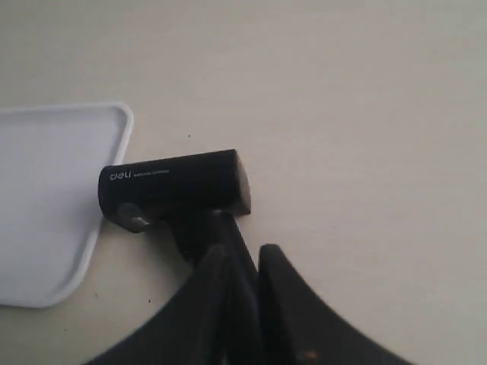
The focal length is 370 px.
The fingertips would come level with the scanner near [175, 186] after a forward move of 12.4 centimetres.
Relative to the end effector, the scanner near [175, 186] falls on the left.
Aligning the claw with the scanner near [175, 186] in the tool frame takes 4.4 centimetres to the left and 2.3 centimetres down.
